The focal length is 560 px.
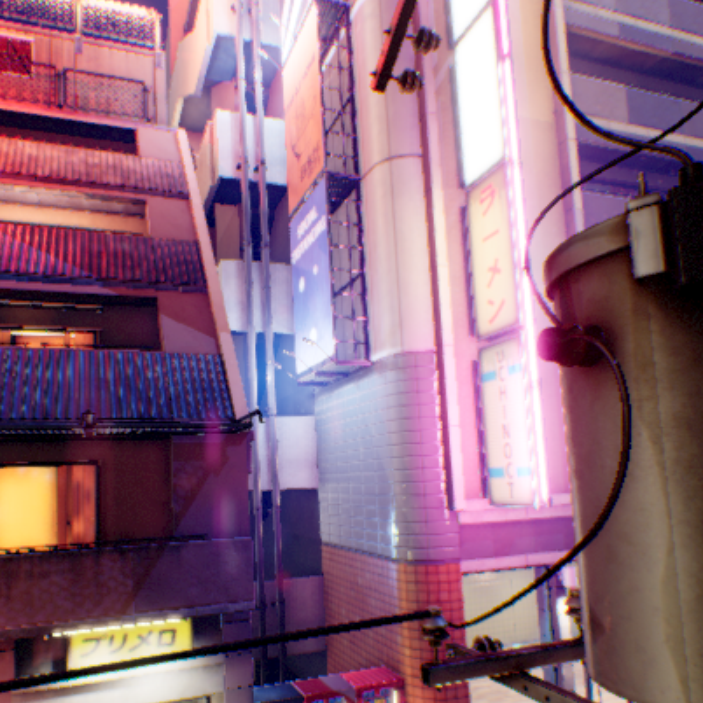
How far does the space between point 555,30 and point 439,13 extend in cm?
316

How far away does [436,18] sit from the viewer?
583 inches

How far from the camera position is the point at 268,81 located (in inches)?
838

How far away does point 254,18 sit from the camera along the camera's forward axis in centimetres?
1821

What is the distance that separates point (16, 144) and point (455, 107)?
10.7 meters

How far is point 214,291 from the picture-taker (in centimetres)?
1203

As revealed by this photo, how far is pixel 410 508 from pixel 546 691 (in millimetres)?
9465

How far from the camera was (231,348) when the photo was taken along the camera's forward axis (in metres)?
10.9

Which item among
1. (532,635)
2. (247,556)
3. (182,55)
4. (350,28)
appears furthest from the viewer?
(182,55)

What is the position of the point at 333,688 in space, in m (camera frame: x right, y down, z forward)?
(-0.36, 6.90, 10.68)

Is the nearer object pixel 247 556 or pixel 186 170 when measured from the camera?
pixel 247 556

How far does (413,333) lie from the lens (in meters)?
12.7

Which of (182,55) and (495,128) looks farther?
(182,55)

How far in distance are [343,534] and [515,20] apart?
540 inches

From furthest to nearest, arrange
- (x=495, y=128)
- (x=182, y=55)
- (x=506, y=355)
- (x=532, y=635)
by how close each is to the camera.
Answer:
1. (x=182, y=55)
2. (x=532, y=635)
3. (x=495, y=128)
4. (x=506, y=355)

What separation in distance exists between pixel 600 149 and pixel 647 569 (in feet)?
57.6

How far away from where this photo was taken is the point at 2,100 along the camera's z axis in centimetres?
1601

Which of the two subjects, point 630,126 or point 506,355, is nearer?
point 506,355

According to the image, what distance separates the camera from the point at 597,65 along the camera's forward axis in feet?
61.5

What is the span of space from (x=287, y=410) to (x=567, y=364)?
17.1m

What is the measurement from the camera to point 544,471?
1108 cm

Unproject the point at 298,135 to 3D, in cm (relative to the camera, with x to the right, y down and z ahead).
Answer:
(-154, -570, 1594)

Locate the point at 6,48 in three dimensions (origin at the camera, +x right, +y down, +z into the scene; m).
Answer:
(-10.31, -8.92, 16.83)
